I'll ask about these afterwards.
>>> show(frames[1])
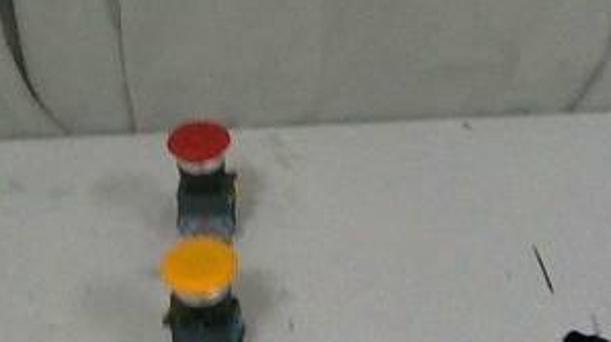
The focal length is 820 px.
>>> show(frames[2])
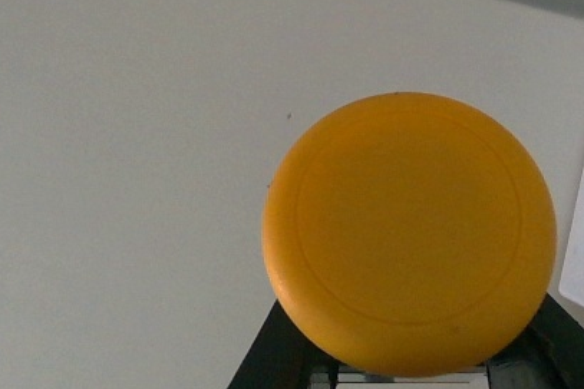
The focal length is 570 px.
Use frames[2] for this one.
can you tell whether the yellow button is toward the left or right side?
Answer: Right.
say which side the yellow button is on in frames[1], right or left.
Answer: Left.
